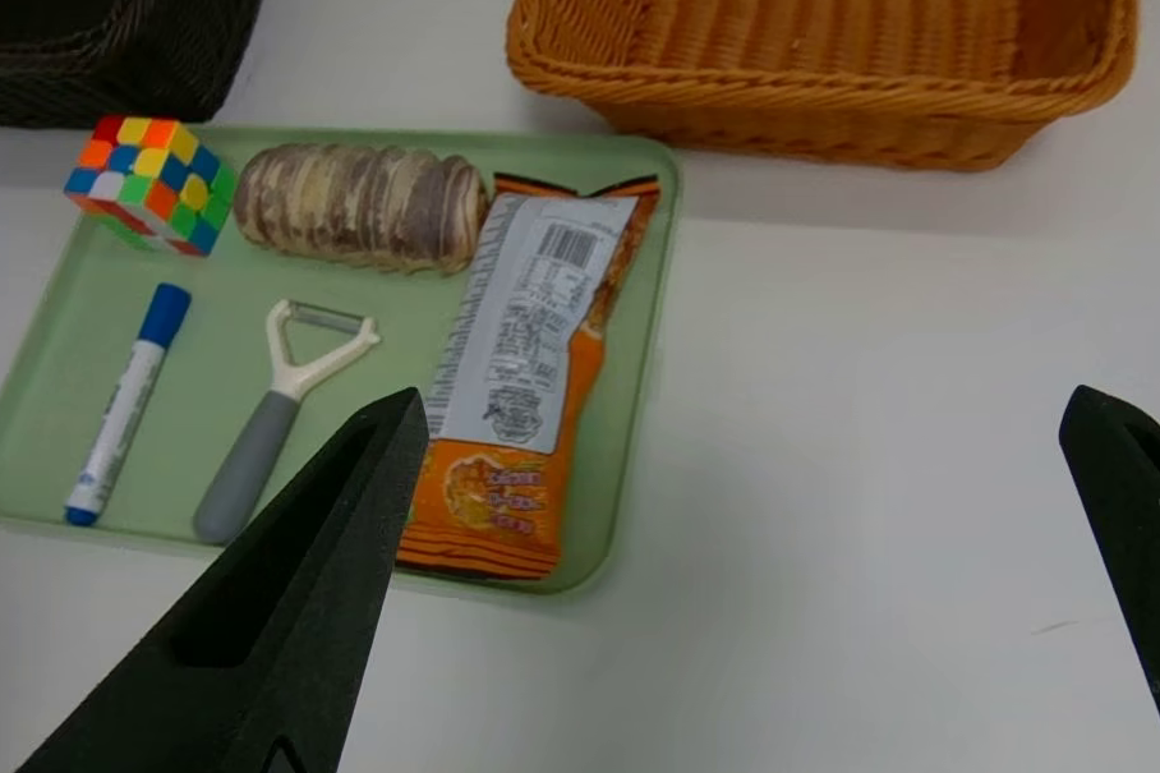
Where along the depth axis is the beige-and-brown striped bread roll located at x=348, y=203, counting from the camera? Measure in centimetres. 44.3 cm
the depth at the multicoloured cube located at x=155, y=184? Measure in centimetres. 45.0 cm
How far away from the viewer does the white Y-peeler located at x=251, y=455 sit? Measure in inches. 16.7 in
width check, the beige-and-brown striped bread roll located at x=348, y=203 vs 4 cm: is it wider Yes
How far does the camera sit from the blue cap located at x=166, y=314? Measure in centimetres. 47.0 cm
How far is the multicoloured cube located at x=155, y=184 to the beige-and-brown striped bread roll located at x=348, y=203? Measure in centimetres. 11.0 cm
